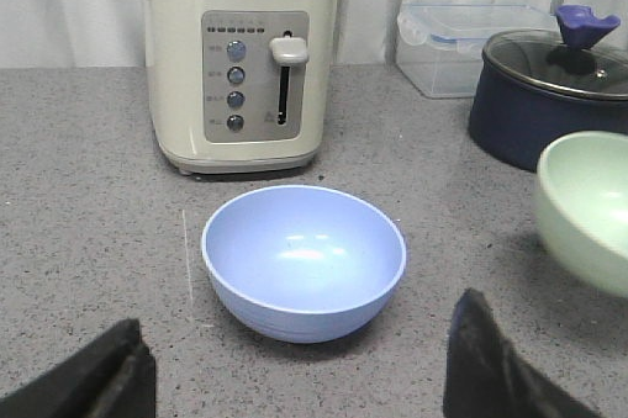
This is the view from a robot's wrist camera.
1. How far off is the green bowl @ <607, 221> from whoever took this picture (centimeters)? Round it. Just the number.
44
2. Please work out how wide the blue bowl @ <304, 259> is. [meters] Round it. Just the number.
0.13
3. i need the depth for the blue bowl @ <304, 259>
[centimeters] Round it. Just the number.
45
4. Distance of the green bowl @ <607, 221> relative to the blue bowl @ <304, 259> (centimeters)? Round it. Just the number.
22
